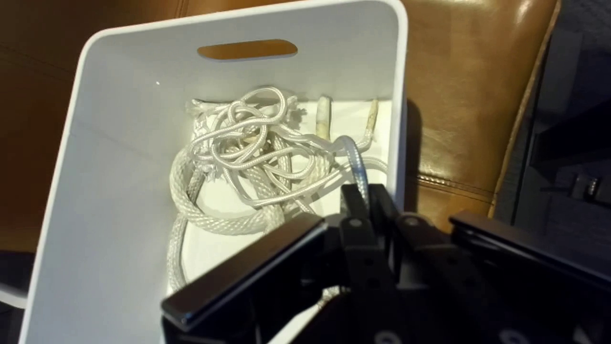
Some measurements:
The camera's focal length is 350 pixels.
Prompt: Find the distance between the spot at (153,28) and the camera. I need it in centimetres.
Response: around 27.1cm

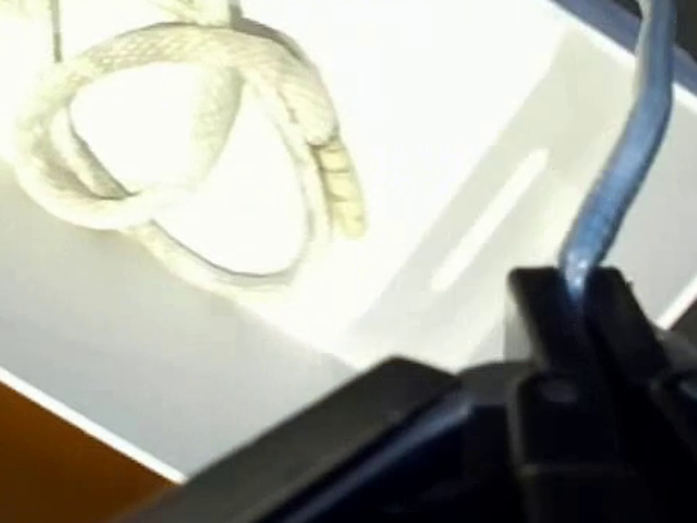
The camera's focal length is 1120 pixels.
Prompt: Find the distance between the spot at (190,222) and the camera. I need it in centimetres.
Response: around 66.6cm

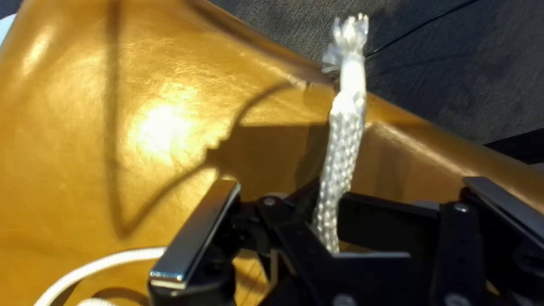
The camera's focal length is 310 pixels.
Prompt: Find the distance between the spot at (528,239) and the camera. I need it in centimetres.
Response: around 9.7cm

